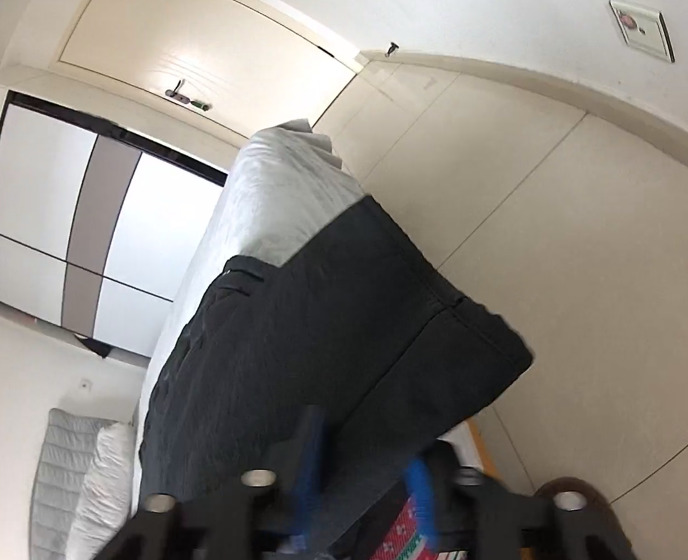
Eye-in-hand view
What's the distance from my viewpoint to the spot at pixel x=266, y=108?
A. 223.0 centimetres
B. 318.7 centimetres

A. 223.0 centimetres

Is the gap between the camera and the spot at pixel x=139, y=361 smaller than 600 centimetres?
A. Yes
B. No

A. Yes

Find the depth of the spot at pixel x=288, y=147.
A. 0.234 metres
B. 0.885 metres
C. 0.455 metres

B. 0.885 metres

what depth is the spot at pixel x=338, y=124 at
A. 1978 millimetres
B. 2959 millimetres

A. 1978 millimetres

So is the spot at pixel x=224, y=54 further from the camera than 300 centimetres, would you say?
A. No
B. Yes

A. No

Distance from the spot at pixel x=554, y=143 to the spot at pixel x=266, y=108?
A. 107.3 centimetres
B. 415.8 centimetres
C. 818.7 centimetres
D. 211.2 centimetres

D. 211.2 centimetres

